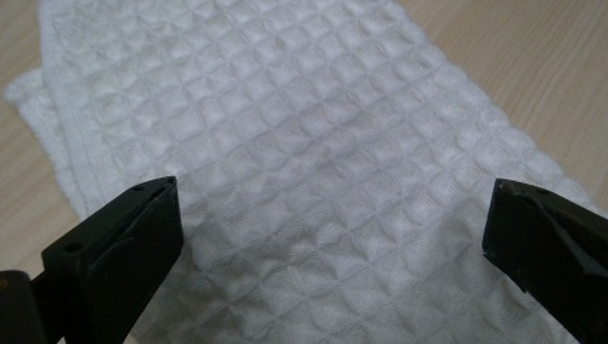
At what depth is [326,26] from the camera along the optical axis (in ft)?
0.472

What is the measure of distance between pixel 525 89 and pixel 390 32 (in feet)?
0.206

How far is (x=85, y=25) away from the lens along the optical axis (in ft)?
0.477

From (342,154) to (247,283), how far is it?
58 mm

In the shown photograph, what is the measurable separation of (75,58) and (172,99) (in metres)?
0.052

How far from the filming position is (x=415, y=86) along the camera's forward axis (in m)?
0.131

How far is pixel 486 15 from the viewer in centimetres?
14.7

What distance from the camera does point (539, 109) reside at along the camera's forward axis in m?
0.127

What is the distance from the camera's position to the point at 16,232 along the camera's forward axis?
110 millimetres

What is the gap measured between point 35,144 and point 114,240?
9.6cm

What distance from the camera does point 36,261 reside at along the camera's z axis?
107 millimetres

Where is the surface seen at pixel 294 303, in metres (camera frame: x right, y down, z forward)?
(-0.003, 0.043, 0.102)

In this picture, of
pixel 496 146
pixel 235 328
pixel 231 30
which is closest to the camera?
pixel 235 328

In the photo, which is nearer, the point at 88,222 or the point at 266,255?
the point at 88,222

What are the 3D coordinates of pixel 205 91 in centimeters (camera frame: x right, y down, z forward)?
(-4.2, -3.4, 13.2)

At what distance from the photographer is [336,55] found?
0.451ft

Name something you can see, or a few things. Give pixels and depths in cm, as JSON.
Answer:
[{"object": "cloth", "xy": [301, 156], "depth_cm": 12.0}]

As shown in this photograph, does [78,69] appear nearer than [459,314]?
No
